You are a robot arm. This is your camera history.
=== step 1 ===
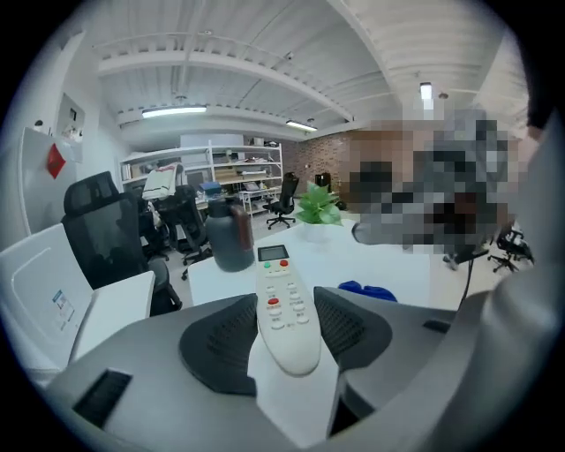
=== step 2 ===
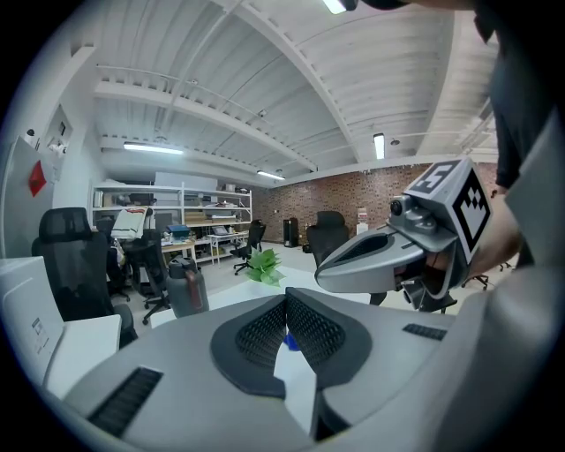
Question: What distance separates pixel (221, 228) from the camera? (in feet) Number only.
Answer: 10.4

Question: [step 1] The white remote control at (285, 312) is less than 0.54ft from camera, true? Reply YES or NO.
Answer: YES

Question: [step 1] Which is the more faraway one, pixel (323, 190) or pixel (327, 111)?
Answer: pixel (327, 111)

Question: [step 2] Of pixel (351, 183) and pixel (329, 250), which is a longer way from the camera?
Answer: pixel (351, 183)

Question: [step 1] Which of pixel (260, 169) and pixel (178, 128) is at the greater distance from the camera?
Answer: pixel (260, 169)

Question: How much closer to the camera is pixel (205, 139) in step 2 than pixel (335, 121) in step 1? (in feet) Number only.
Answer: 4.0

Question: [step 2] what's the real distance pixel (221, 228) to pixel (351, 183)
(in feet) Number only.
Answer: 13.3

